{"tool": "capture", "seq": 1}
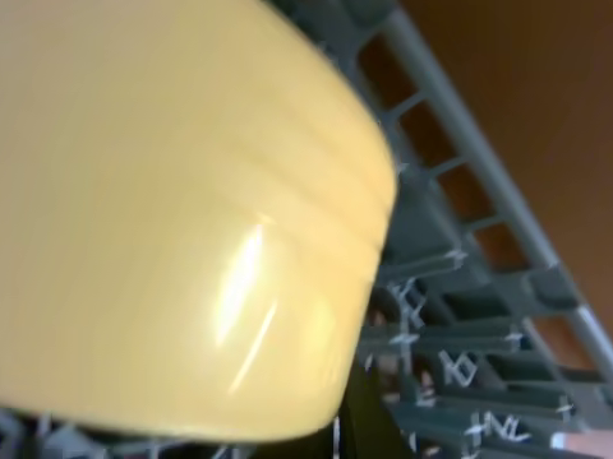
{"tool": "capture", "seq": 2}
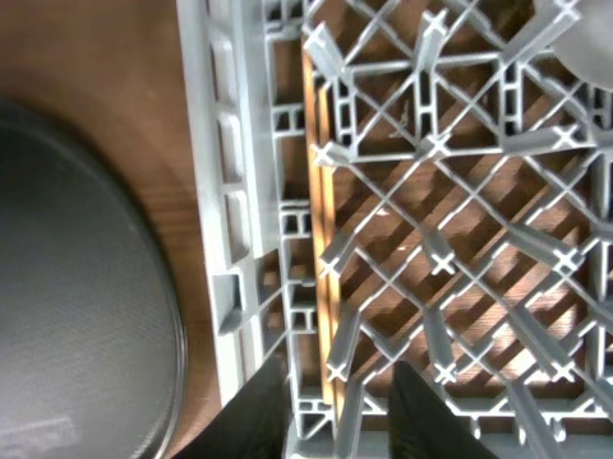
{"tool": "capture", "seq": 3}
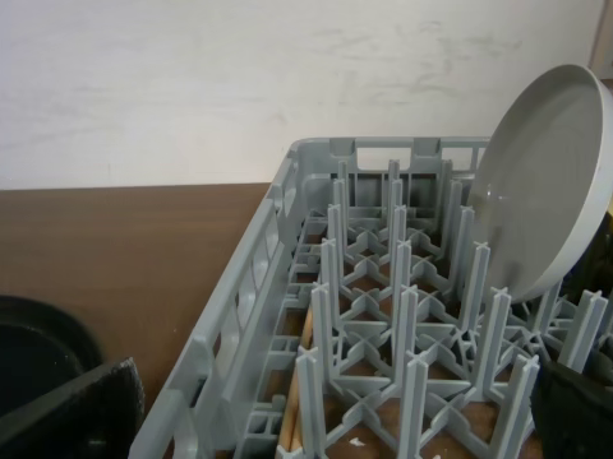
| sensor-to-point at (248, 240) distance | 29cm |
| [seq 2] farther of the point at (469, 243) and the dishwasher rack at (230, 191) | the point at (469, 243) |
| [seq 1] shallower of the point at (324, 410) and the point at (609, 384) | the point at (324, 410) |
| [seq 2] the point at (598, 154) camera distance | 23cm |
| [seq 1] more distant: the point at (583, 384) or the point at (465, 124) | the point at (583, 384) |
